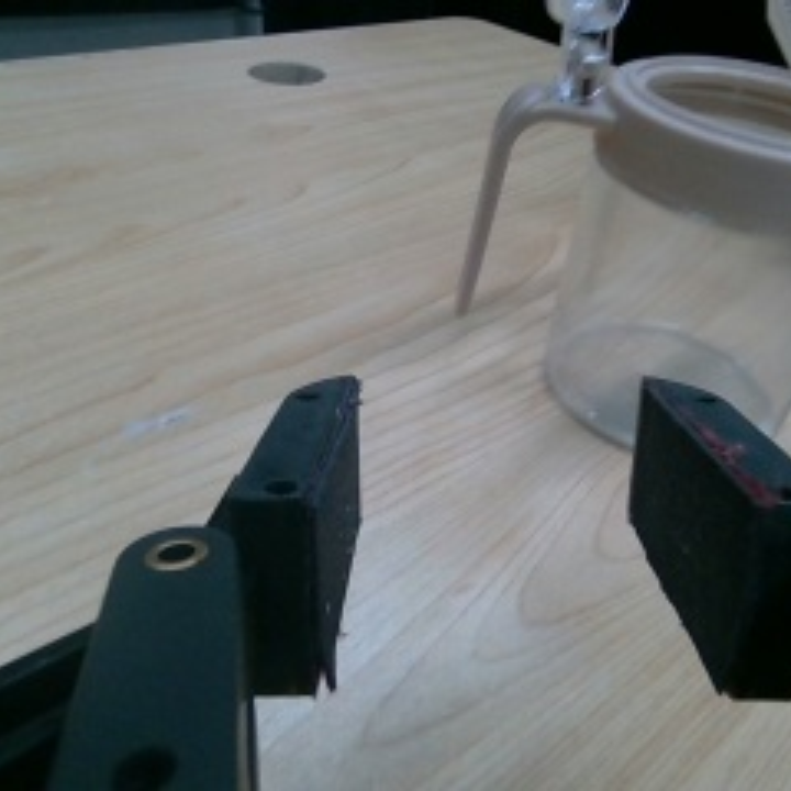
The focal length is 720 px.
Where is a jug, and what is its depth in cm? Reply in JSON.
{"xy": [756, 169], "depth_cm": 15.4}
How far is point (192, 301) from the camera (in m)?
0.251
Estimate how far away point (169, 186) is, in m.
0.320
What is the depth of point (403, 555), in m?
0.176
